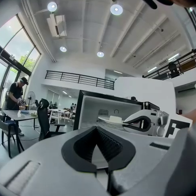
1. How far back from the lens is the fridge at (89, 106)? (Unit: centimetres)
It's 46.7 centimetres away.
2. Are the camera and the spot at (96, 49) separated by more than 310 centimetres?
yes
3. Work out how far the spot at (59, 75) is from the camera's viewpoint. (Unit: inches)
The spot at (59, 75) sits about 167.8 inches away.
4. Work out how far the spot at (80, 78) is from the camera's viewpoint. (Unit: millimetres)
The spot at (80, 78) sits about 4626 millimetres away.
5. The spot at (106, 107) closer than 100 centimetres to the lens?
yes
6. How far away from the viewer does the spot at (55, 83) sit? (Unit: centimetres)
Estimated at 415.8 centimetres.
